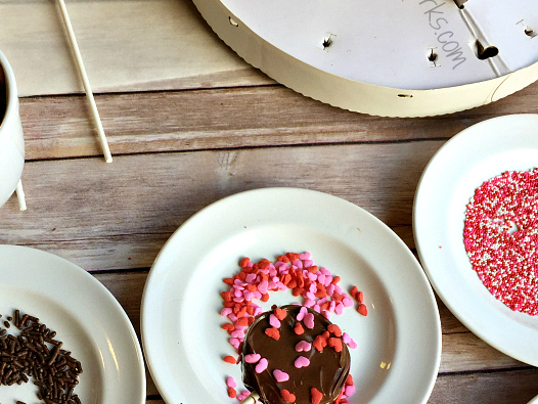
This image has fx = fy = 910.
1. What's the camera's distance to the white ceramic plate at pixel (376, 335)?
Roughly 52.3 centimetres.
